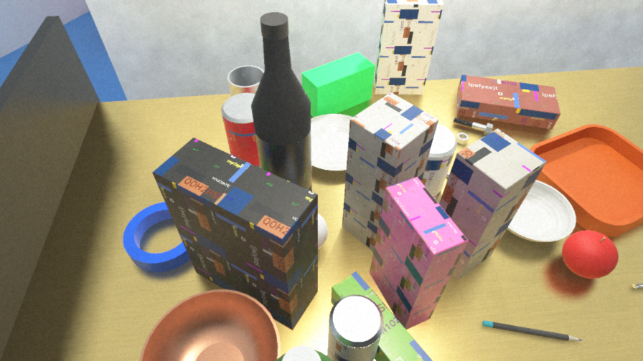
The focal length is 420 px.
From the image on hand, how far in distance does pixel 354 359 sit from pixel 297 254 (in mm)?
117

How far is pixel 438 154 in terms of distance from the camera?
1.913ft

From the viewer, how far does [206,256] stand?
20.03 inches

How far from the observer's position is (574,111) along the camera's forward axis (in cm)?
82.1

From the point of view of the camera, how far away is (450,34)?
101.9 centimetres

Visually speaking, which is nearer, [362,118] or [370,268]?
[362,118]

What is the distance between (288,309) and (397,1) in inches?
21.32

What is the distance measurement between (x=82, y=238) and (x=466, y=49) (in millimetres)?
942

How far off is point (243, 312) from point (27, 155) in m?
0.382

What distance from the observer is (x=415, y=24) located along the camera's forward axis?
739 millimetres

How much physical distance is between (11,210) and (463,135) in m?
0.708

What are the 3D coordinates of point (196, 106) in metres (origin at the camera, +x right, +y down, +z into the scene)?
(-0.247, -0.147, 0.822)

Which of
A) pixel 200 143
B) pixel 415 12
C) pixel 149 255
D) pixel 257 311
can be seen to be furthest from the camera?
pixel 415 12

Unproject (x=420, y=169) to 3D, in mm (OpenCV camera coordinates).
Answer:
(124, -14, 524)

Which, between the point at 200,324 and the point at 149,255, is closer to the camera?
the point at 200,324

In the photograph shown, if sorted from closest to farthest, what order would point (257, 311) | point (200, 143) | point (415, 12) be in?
point (200, 143) → point (257, 311) → point (415, 12)

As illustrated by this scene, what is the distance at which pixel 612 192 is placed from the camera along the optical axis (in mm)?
678

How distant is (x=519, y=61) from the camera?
1104 millimetres

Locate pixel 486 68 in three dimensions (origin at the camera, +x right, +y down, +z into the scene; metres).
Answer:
(0.440, -0.299, 1.108)

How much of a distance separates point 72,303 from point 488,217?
0.536 metres

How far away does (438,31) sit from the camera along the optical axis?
3.308 ft

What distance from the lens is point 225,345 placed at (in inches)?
20.04
